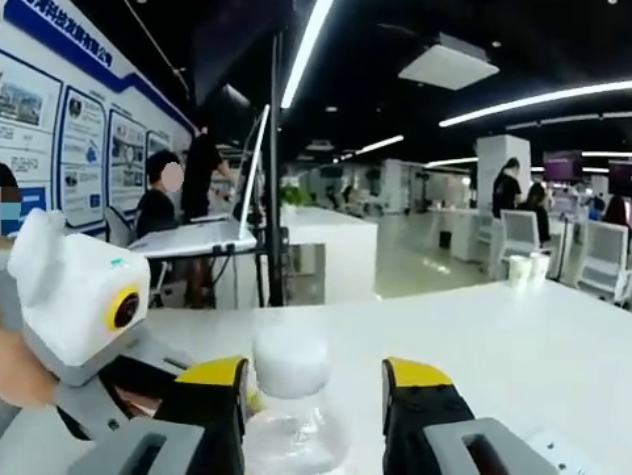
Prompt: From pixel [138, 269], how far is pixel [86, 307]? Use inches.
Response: I'd say 1.5 inches.

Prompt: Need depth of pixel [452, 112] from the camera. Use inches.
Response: The depth is 165.9 inches.

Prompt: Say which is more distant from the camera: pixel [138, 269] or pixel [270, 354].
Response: Looks like pixel [138, 269].

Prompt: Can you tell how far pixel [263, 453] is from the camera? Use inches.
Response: I'd say 3.9 inches.

